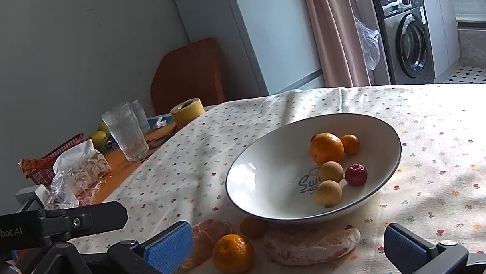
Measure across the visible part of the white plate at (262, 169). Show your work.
Physical size ≈ 19.6 cm
Opposite edges: (227, 195), (401, 144)
Size in the image = √((401 - 227)² + (195 - 144)²) = 181 px
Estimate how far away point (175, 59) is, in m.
1.32
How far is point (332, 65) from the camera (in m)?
1.34
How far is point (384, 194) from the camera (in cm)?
30.1
